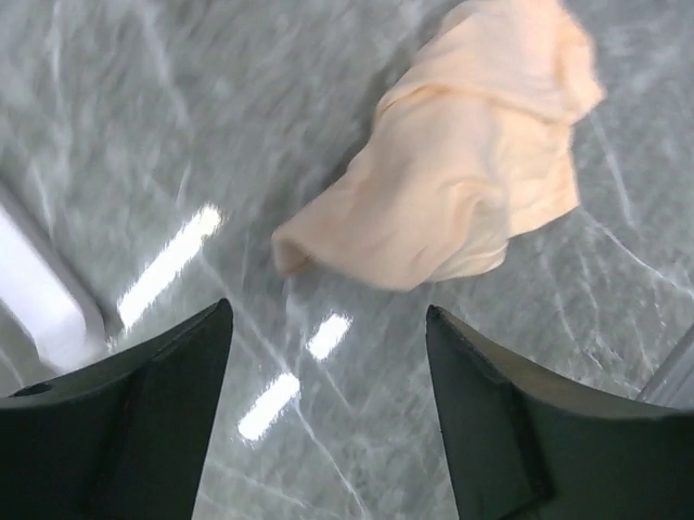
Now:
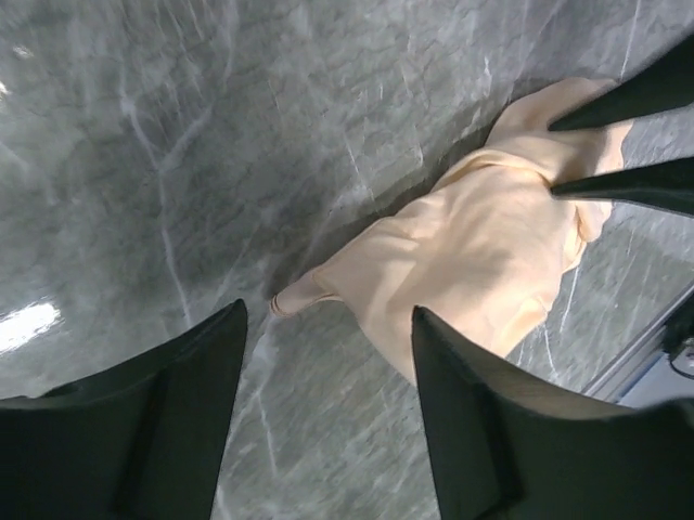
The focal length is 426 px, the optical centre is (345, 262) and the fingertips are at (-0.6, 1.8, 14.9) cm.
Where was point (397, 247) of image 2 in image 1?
[340, 195]
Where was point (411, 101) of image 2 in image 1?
[327, 95]
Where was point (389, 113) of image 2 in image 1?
[313, 110]
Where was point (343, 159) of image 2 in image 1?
[293, 154]
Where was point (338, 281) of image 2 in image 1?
[296, 231]
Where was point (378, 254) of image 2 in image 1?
[324, 204]
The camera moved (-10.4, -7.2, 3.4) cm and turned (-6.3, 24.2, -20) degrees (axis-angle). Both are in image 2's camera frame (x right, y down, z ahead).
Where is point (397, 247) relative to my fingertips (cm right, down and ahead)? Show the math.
Same point in image 1: (340, 195)
Lens distortion: small
Without the rotation = (340, 195) rotated by (6.3, -24.2, 20) degrees = (185, 107)
Shift in x = 185 - 397 = -212 px
Pixels from centre = 185 - 345 = -160 px
Depth = (focal length * move right - pixels from centre * move ahead) / shift = (426 * (-10.4) - (-160) * 3.4) / (-212) = (-4430.4 - (-544)) / (-212) = -3886.4 / (-212) = 18.3 cm
Right of the camera = (x - centre x) * depth / focal length = (397 - 345) * 18.3 / 426 = 2.2 cm
Down from the camera = (y - centre y) * depth / focal length = (247 - 262) * 18.3 / 426 = -0.6 cm
From the fingertips = (right, down, depth) - fingertips = (2.2, -0.6, 18.3) - (-0.6, 1.8, 14.9) = (2.8, -2.4, 3.4) cm
Would closing now pinch that exact spot? no
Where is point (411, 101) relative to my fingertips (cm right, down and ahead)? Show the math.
Same point in image 1: (327, 95)
Lens distortion: small
Without the rotation = (327, 95) rotated by (6.3, -24.2, 20) degrees = (209, -8)
Shift in x = 209 - 411 = -202 px
Pixels from centre = 209 - 345 = -136 px
Depth = (focal length * move right - pixels from centre * move ahead) / shift = (426 * (-10.4) - (-136) * 3.4) / (-202) = (-4430.4 - (-462.4)) / (-202) = -3968 / (-202) = 19.6 cm
Right of the camera = (x - centre x) * depth / focal length = (411 - 345) * 19.6 / 426 = 3.0 cm
Down from the camera = (y - centre y) * depth / focal length = (101 - 262) * 19.6 / 426 = -7.4 cm
From the fingertips = (right, down, depth) - fingertips = (3.0, -7.4, 19.6) - (-0.6, 1.8, 14.9) = (3.6, -9.2, 4.7) cm
Would closing now pinch that exact spot? no
